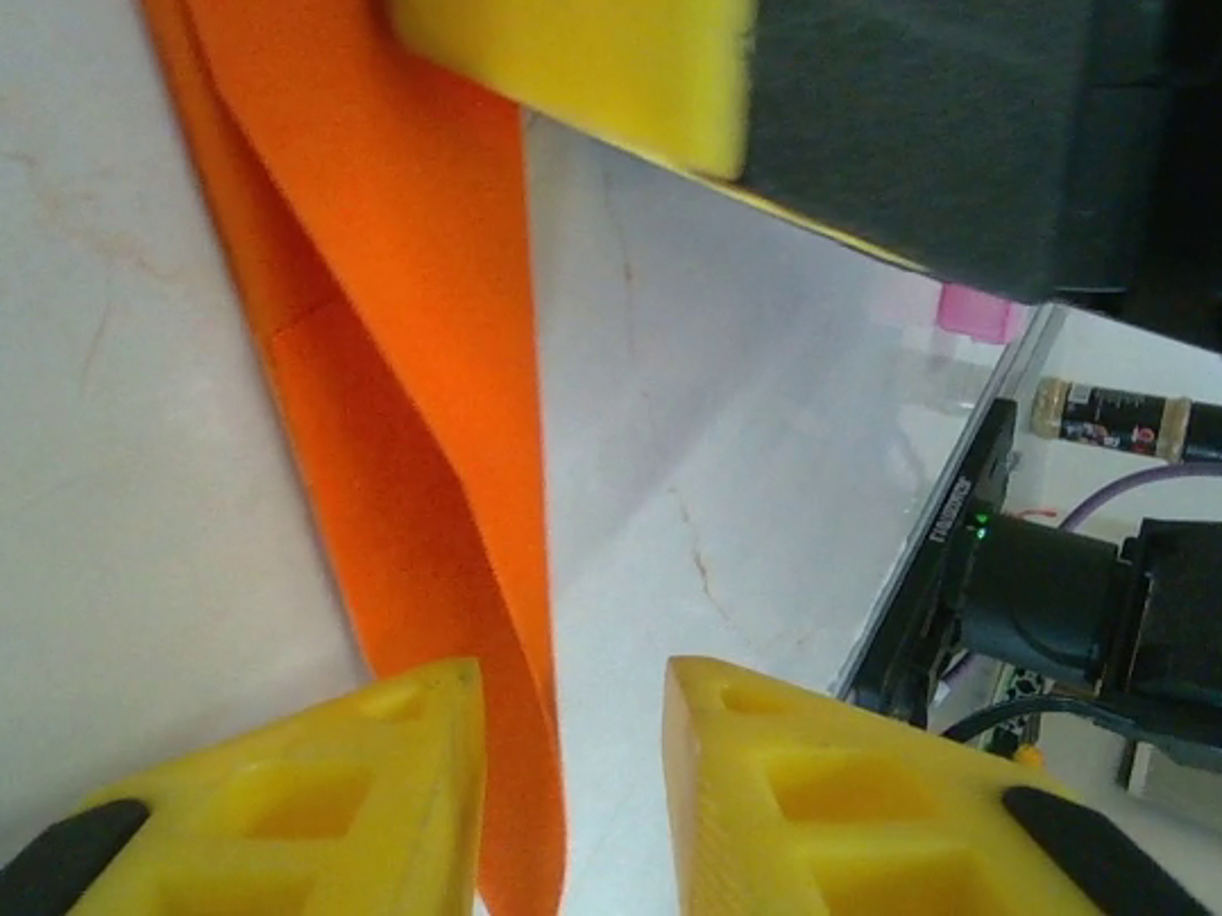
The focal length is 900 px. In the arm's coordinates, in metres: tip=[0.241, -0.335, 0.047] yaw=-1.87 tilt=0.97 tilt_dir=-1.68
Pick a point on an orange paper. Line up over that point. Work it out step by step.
Orange paper: at (359, 168)
Where the gripper would land: (402, 627)
Offset right in the picture ~ -0.002 m
Offset up in the picture ~ 0.055 m
Picture right, in the arm's axes = (cos(yaw), sin(yaw)) = (cos(-1.87), sin(-1.87)) = (-0.295, -0.956)
Picture up, in the arm's axes = (-sin(yaw), cos(yaw)) = (0.956, -0.295)
Move = offset right * picture right + offset up * picture up = -0.002 * (-0.295, -0.956) + 0.055 * (0.956, -0.295) = (0.053, -0.014) m
Goal = tip + move = (0.241, -0.335) + (0.053, -0.014) = (0.294, -0.349) m
Distance to move = sqrt(0.053**2 + (-0.014)**2) = 0.055 m
Lined up before moving (within 0.02 m)? 0.055 >= 0.02, so no
